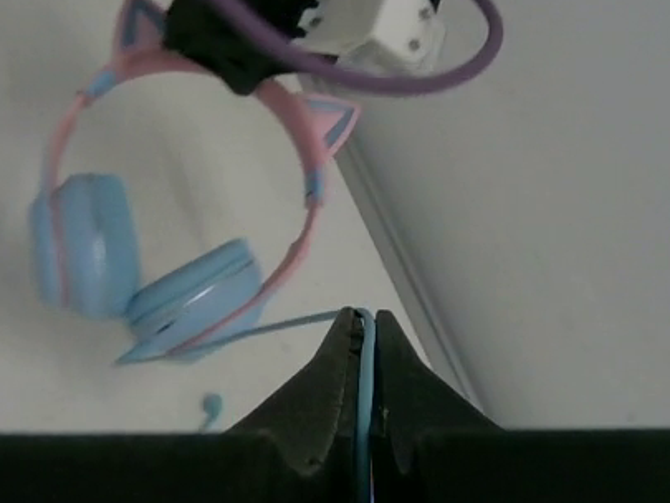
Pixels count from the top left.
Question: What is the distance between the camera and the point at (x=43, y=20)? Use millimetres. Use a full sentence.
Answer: From where the picture was taken, the point at (x=43, y=20) is about 637 mm away.

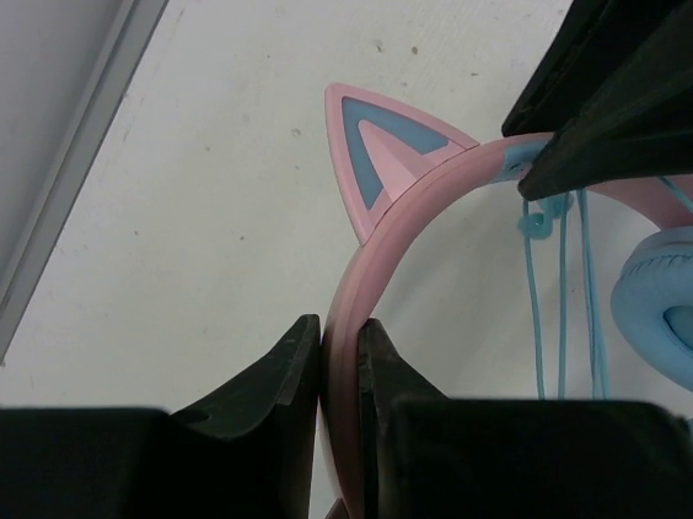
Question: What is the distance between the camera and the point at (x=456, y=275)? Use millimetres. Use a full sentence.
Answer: From where the picture was taken, the point at (x=456, y=275) is about 354 mm away.

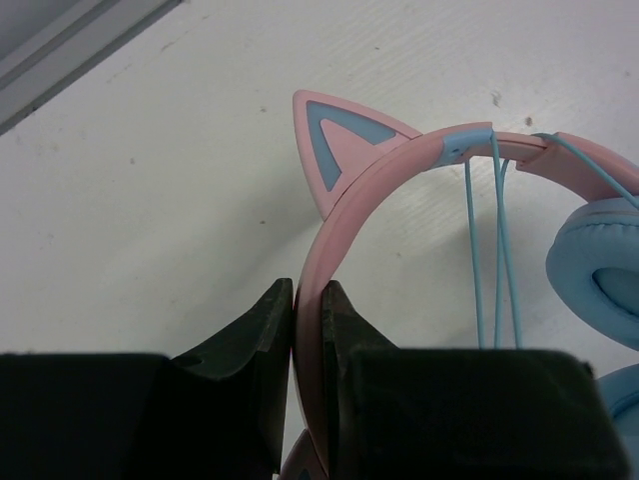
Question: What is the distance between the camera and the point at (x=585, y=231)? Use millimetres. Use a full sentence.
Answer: From where the picture was taken, the point at (x=585, y=231) is about 166 mm away.

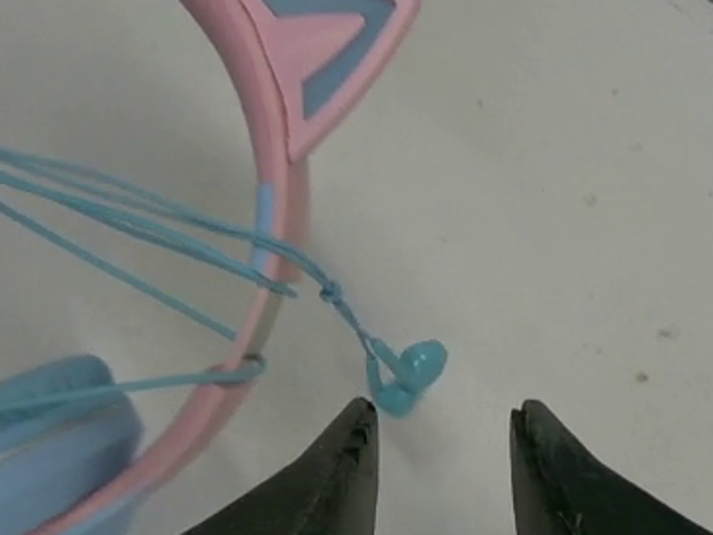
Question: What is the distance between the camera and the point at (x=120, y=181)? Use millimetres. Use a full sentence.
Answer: From where the picture was taken, the point at (x=120, y=181) is about 491 mm away.

